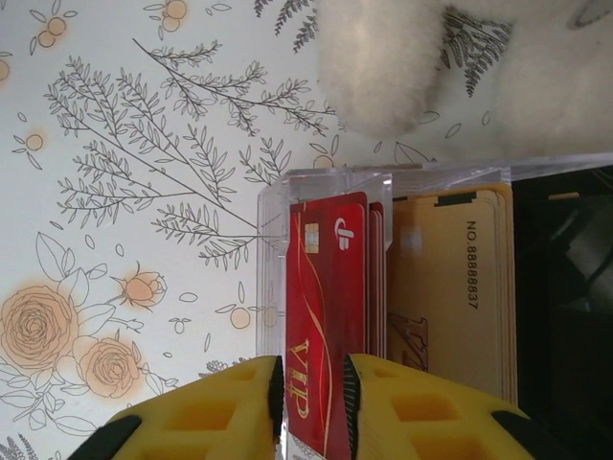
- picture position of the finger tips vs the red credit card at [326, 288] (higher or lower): lower
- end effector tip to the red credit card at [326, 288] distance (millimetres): 38
